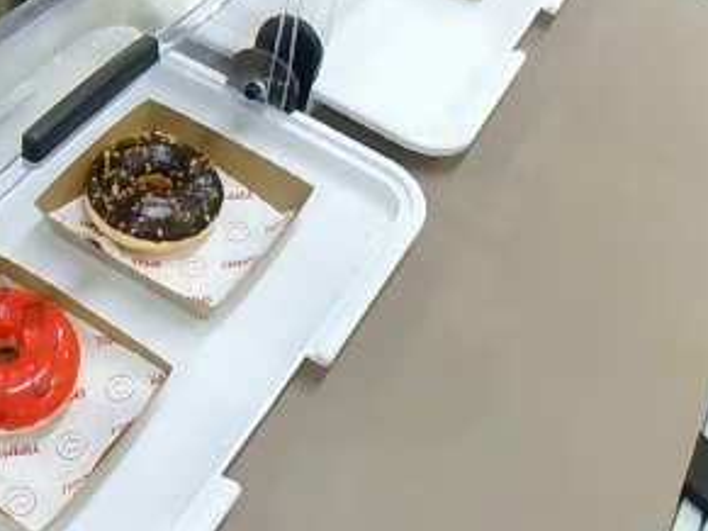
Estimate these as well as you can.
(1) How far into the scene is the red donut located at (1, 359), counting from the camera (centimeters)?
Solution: 47.4
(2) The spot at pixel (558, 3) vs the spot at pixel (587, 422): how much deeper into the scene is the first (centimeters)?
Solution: 25.7
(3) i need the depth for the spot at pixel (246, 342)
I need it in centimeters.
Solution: 54.7
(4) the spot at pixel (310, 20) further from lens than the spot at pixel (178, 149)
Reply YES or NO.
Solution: YES
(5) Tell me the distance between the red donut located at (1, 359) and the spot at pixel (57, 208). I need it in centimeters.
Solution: 12.4
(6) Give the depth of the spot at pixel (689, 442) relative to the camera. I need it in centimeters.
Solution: 59.9
